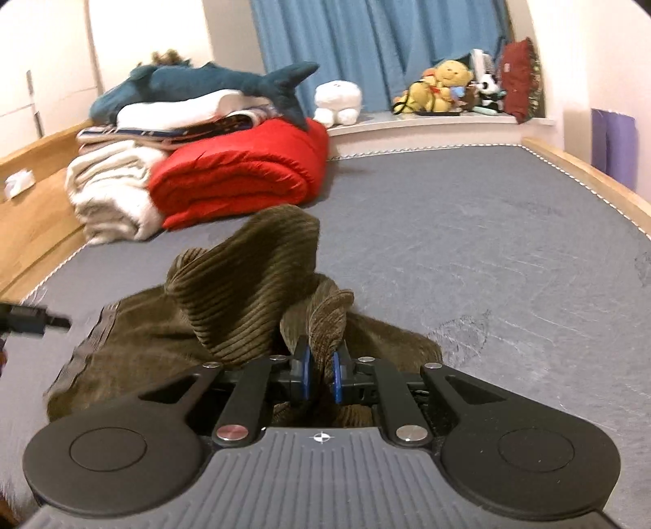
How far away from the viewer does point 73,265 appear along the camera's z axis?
3.060 ft

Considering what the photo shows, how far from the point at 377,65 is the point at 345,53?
0.674 ft

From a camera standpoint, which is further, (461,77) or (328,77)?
(328,77)

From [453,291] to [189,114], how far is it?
0.91 meters

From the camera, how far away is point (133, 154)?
0.85 m

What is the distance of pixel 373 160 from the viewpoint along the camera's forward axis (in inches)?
43.54

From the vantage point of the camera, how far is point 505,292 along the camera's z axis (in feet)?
1.22

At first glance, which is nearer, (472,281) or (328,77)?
(472,281)

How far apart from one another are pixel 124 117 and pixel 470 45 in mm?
1806

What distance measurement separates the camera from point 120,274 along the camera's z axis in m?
0.73

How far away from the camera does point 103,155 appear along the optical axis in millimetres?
870

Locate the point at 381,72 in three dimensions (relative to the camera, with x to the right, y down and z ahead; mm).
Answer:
(327, -1153, 1448)

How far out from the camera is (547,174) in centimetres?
71.2

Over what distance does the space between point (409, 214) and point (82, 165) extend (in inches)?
49.17

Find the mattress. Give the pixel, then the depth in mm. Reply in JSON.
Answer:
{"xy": [488, 244], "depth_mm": 479}

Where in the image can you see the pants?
[252,293]

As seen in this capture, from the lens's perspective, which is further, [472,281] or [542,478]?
[472,281]

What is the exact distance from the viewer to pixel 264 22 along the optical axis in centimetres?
137.0

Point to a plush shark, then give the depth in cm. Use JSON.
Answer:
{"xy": [204, 81], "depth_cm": 84.9}

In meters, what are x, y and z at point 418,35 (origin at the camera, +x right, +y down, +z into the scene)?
(0.531, -1.341, 1.266)
